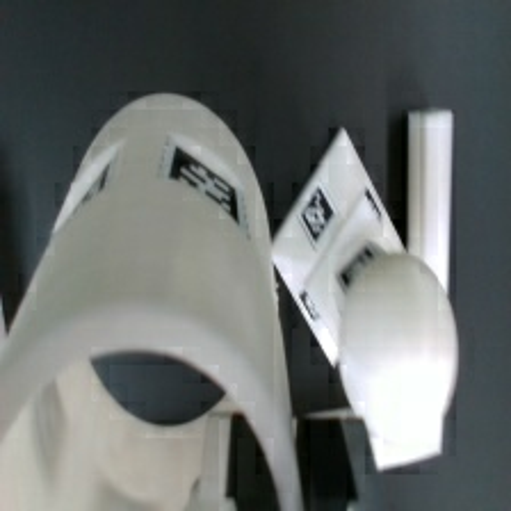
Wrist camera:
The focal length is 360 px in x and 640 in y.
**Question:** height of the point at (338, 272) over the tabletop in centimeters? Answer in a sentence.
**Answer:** The point at (338, 272) is 7.2 cm above the tabletop.

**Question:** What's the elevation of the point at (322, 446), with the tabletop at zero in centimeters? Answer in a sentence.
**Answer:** Measured up from the tabletop, the point at (322, 446) is at 22.0 cm.

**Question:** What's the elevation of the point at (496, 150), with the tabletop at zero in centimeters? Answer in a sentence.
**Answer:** The point at (496, 150) is 0.0 cm above the tabletop.

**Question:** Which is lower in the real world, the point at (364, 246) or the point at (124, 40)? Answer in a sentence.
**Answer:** Of the point at (364, 246) and the point at (124, 40), the point at (124, 40) is lower.

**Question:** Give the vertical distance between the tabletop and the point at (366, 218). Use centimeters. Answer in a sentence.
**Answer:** Relative to the tabletop, the height of the point at (366, 218) is 6.5 cm.

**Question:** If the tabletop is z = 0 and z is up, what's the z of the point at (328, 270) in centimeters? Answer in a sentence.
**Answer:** Measured up from the tabletop, the point at (328, 270) is at 6.6 cm.

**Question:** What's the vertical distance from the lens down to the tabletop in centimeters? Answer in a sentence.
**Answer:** The camera is 30.4 cm above the tabletop.

